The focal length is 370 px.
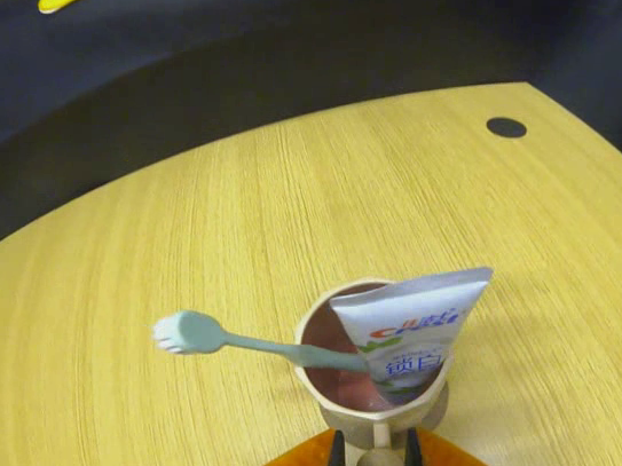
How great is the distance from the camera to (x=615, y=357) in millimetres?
193

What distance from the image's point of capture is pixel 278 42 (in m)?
0.37

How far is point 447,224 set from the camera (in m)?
0.31

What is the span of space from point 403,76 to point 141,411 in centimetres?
49.2

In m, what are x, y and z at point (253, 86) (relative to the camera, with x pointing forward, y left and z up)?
(0.405, 0.075, 0.200)

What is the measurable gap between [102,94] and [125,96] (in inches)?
1.32

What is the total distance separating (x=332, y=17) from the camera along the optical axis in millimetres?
347

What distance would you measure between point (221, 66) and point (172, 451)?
0.44 m

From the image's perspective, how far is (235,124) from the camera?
0.44 m

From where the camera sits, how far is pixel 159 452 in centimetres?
22.9

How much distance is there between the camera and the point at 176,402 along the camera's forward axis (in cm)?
25.4

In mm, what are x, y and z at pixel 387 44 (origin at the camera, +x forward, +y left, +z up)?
(377, -76, 259)

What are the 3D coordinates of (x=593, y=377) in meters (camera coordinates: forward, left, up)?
(0.190, -0.206, -0.115)

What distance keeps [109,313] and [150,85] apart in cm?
30.4

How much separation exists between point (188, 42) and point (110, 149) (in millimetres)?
183

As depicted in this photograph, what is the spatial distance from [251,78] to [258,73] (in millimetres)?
10

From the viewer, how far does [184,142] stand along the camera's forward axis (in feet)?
1.47

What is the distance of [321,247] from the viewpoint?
316 millimetres
